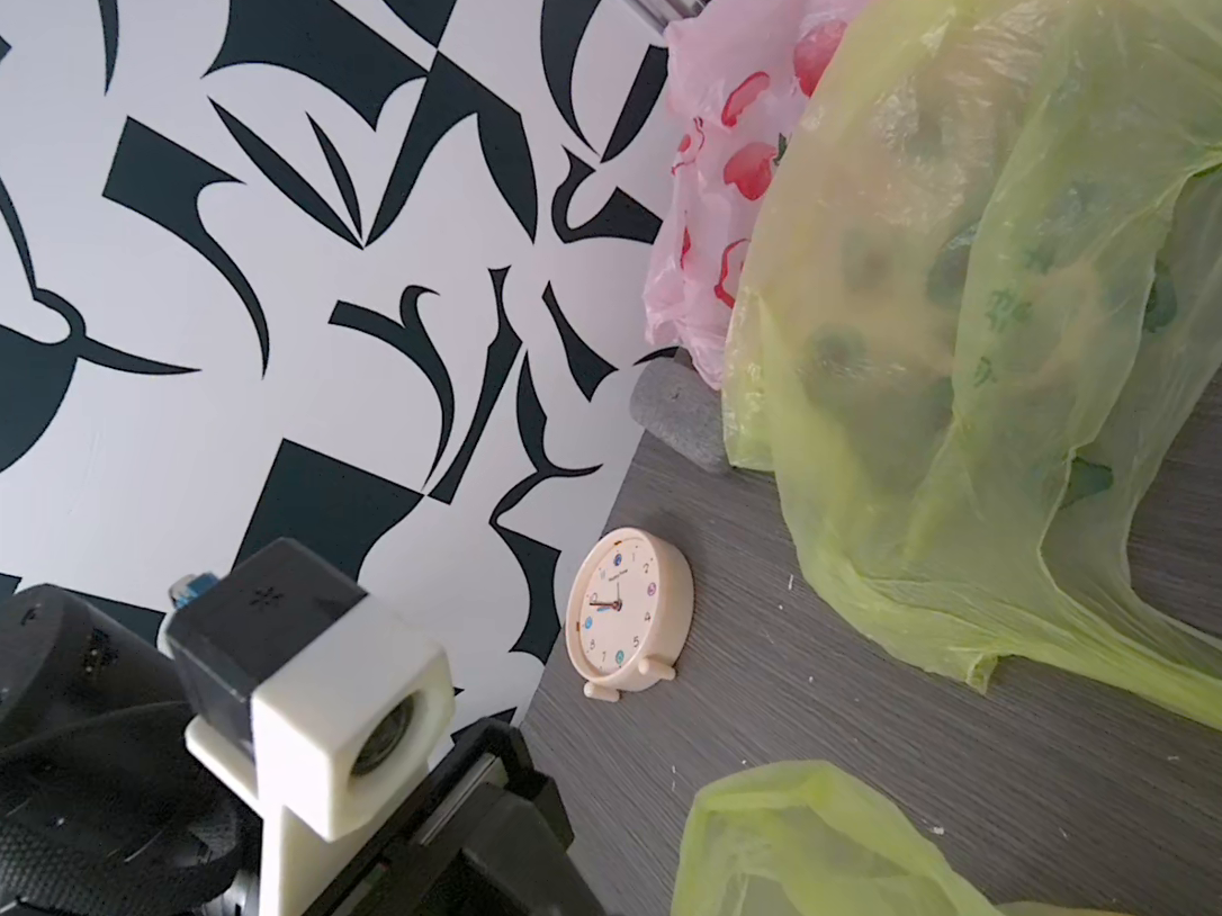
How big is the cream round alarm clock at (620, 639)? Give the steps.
True span ≈ 13.2 cm
Edges: (602, 699), (653, 536)
Apparent span = √((653 − 602)² + (699 − 536)²) = 171 px
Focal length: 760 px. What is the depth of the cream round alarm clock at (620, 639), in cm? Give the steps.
Depth = focal length × true span / apparent span = 760 × 13.2 / 171 = 58.7 cm
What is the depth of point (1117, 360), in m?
0.384
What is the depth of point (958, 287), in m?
0.461
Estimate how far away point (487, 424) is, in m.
0.723
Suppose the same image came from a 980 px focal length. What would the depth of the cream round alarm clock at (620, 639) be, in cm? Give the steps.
Depth = focal length × true span / apparent span = 980 × 13.2 / 171 = 75.6 cm
